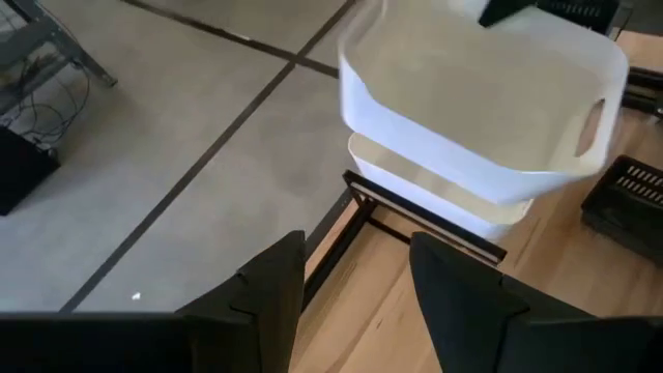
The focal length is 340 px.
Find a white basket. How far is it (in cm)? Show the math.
Position in the image: (487, 218)
Edges: (355, 159), (515, 222)
Apparent size = √((515 − 355)² + (222 − 159)²) = 172 px
Physical size ≈ 17.4 cm
Depth = focal length × physical size ÷ apparent size = 340 × 17.4 ÷ 172 = 34.4 cm
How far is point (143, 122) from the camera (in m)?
2.33
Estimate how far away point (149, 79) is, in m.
2.59
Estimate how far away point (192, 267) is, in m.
1.66
